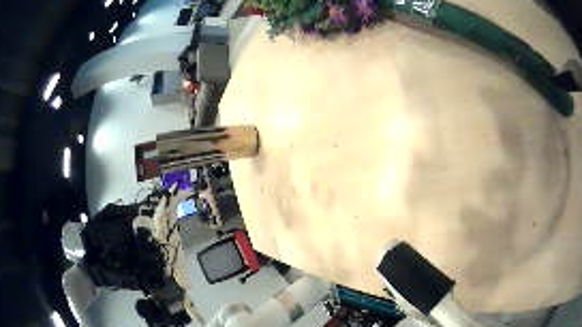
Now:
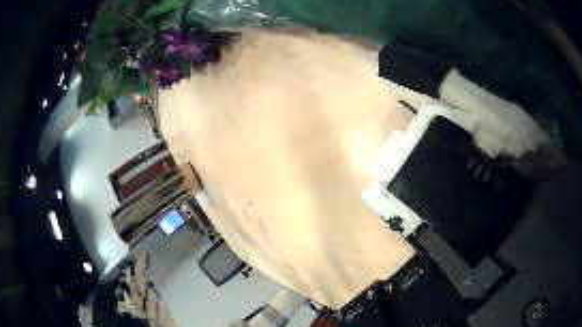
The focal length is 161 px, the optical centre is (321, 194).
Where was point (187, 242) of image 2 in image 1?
[193, 231]
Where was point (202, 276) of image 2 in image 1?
[197, 269]
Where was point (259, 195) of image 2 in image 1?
[354, 134]
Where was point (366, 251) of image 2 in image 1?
[453, 169]
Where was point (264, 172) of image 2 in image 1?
[373, 109]
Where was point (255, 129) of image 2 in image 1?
[378, 77]
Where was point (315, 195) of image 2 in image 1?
[419, 122]
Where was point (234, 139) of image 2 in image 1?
[348, 87]
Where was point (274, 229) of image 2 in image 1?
[352, 174]
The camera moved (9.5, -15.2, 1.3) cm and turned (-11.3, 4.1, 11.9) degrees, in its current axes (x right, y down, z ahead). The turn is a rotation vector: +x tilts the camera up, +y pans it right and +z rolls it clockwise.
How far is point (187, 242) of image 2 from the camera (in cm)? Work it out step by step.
Same point in image 1: (193, 231)
Lens distortion: too large to triangulate
Depth ~ 200.9 cm
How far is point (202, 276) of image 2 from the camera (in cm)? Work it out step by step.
Same point in image 1: (197, 269)
Lens distortion: too large to triangulate
Depth ~ 178.7 cm
